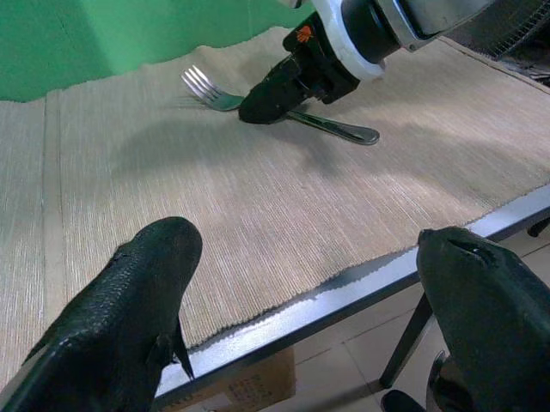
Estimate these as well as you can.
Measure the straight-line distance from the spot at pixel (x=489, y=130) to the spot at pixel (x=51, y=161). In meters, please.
0.360 metres

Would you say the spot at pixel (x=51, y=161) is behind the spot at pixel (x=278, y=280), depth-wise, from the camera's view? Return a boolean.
true

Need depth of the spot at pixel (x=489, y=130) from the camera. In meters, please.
0.277 metres

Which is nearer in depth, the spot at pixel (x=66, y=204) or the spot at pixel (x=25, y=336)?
the spot at pixel (x=25, y=336)

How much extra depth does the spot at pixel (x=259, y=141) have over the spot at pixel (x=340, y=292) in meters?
0.085 metres

